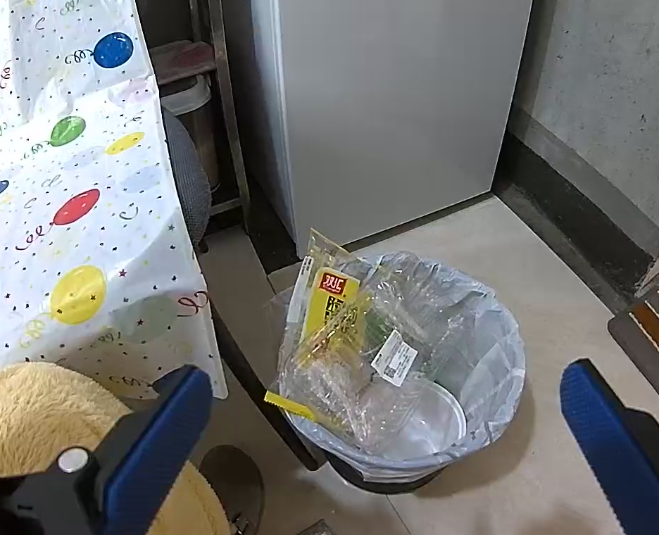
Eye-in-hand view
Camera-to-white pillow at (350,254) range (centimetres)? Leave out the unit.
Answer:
not in frame
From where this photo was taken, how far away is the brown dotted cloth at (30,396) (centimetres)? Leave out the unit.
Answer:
no brown dotted cloth visible
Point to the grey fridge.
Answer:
(398,8)
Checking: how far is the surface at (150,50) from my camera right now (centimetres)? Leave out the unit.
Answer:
88.9
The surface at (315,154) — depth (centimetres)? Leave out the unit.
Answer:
71.8
